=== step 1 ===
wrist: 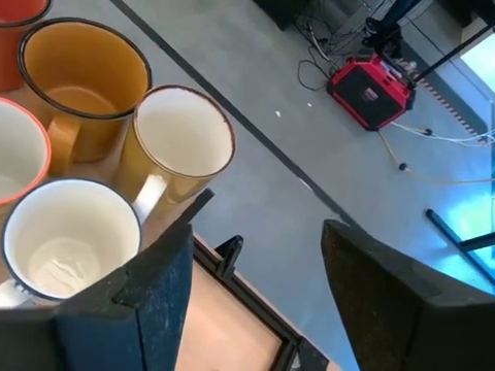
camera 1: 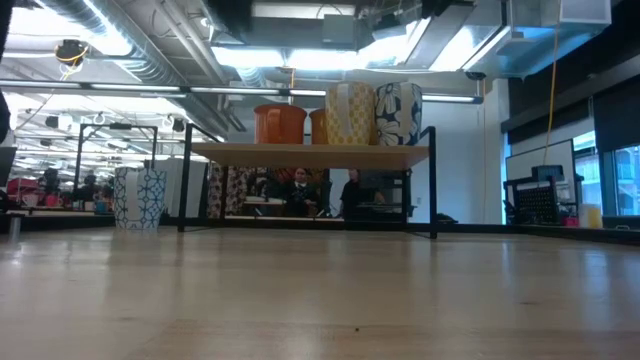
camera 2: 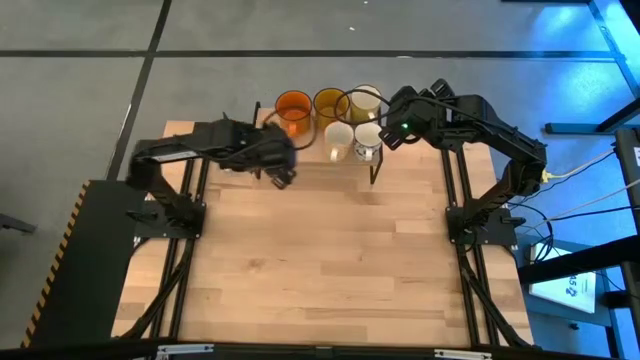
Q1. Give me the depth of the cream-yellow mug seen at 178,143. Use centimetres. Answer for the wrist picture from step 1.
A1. 28.6cm.

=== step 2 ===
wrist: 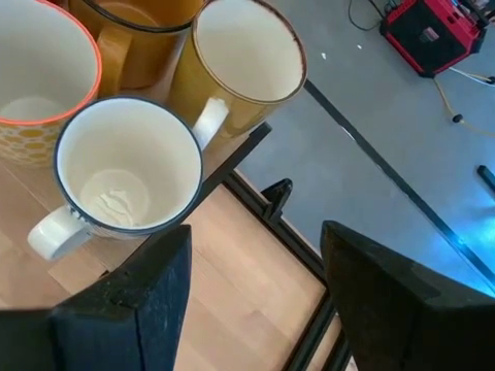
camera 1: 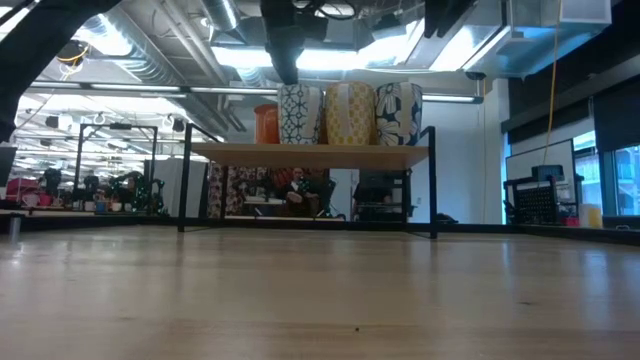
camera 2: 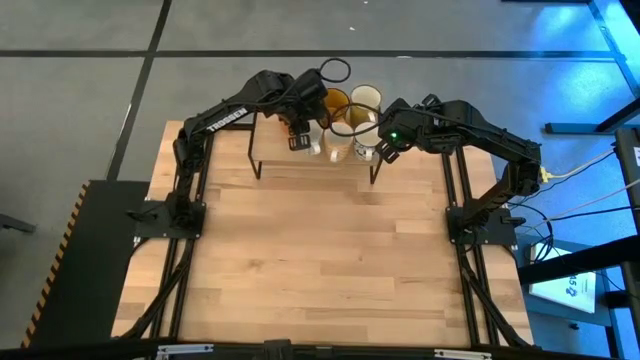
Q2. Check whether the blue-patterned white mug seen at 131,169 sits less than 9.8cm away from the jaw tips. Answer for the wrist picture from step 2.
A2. No.

